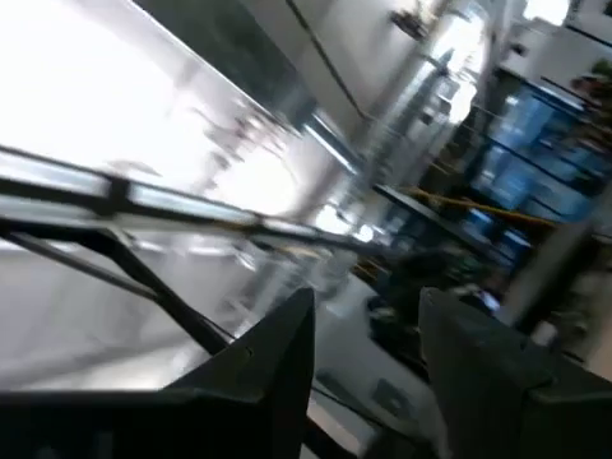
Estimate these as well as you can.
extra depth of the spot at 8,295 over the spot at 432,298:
2.46m
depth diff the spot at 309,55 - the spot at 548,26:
-1.30m
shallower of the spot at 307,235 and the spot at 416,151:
the spot at 307,235
